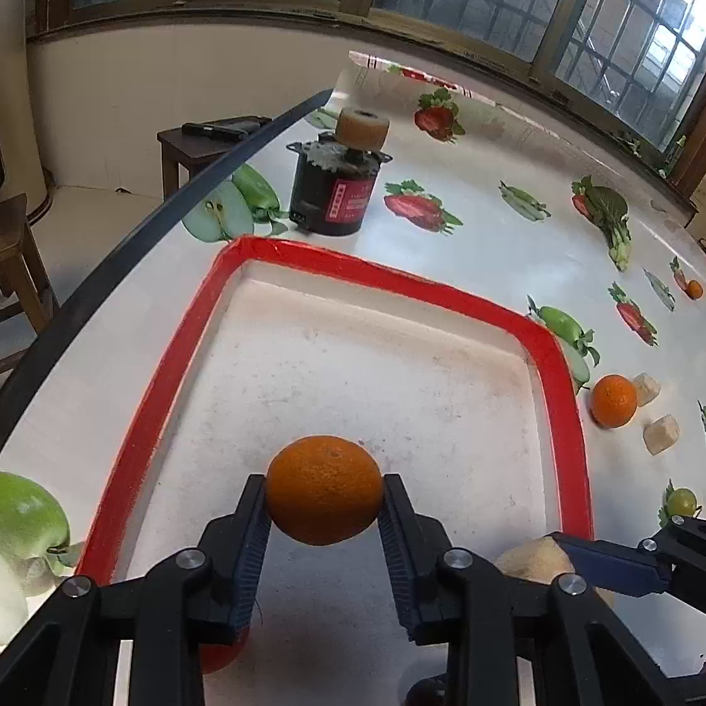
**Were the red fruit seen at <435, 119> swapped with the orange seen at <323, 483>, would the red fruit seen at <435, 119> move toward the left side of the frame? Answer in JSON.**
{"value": "yes"}

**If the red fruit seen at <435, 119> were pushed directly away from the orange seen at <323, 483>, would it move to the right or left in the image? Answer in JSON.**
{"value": "right"}

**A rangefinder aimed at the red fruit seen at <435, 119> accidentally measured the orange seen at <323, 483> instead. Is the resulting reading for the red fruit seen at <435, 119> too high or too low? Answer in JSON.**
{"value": "too low"}

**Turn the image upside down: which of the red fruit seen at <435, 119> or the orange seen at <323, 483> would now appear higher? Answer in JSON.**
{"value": "the orange"}

